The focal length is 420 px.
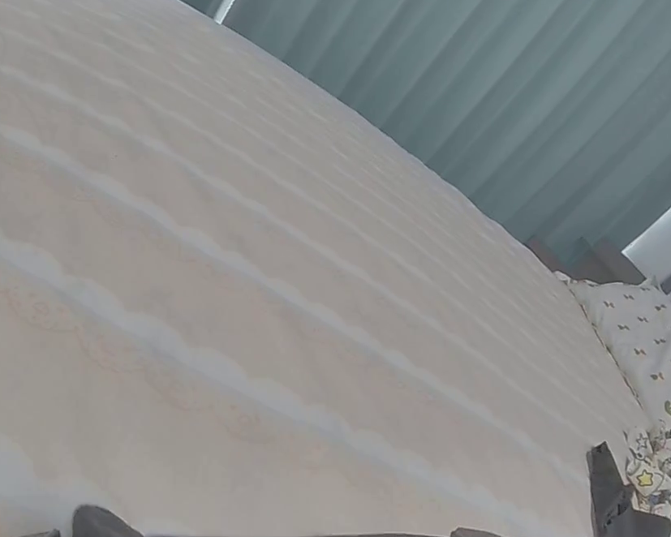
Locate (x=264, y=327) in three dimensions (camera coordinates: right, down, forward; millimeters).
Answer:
(-35, 29, 206)

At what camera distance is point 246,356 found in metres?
0.182

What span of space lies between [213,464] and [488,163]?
161.0 centimetres

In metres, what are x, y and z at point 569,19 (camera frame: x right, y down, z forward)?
(0.794, -0.832, 1.255)

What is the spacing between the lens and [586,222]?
1693 mm

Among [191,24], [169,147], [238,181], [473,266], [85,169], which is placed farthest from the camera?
[191,24]

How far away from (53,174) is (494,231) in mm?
1092

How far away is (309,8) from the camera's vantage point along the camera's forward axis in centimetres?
124.4

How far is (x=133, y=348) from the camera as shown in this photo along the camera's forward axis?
144mm

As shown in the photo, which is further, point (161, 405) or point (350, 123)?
point (350, 123)

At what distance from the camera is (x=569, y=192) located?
5.303 ft

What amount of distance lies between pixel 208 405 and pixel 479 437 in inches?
7.96

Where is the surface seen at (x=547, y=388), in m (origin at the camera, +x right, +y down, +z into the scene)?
(0.251, 0.131, 0.465)

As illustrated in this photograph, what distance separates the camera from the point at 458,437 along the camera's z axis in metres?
0.253

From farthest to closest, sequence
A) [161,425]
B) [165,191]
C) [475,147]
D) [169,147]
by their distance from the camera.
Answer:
[475,147] → [169,147] → [165,191] → [161,425]

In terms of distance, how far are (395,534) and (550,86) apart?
1.615 meters

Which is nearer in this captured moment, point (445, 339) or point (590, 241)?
point (445, 339)

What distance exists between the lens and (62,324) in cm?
13.0

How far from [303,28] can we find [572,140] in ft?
3.367

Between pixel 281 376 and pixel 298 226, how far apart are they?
0.516 ft

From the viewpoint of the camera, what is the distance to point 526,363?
0.472 m

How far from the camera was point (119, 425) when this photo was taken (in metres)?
0.118

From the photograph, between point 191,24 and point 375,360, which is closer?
point 375,360
